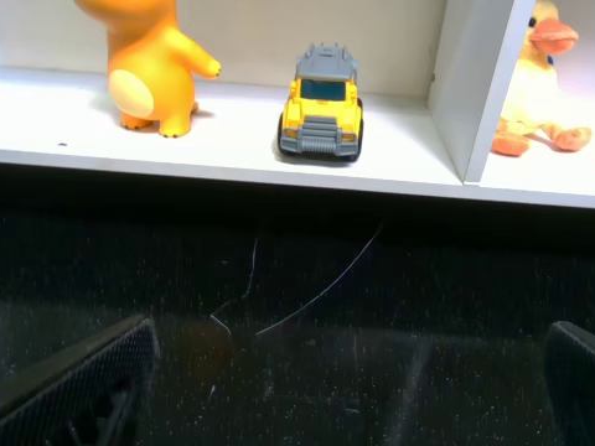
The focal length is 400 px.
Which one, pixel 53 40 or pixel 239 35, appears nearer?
pixel 239 35

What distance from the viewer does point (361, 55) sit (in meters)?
0.422

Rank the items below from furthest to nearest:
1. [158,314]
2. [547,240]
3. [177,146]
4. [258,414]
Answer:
[547,240] > [177,146] > [158,314] > [258,414]

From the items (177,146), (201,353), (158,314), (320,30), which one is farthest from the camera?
(320,30)

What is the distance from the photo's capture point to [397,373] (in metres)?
0.261

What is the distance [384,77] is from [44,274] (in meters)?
0.373

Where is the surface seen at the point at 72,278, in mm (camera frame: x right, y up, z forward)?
(-179, -44, 332)

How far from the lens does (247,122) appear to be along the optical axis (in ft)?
1.215

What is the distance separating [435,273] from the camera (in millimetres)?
343

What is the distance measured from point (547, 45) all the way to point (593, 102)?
0.120m

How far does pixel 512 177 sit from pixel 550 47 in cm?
11.2

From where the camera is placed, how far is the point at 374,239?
38.0cm

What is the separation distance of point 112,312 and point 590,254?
0.424m

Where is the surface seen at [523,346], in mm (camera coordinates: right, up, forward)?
(164, -89, 279)

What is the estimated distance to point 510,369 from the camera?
0.263 meters

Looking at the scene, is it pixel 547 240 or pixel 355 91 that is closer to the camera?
pixel 355 91

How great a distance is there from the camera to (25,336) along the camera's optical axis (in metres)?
0.285

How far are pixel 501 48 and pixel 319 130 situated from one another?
0.408 feet

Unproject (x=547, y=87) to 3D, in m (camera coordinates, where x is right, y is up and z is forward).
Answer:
(0.208, 0.113, 0.320)

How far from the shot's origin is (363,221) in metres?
0.402

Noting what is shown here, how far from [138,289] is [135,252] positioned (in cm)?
4.8

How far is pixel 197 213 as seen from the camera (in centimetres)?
40.9
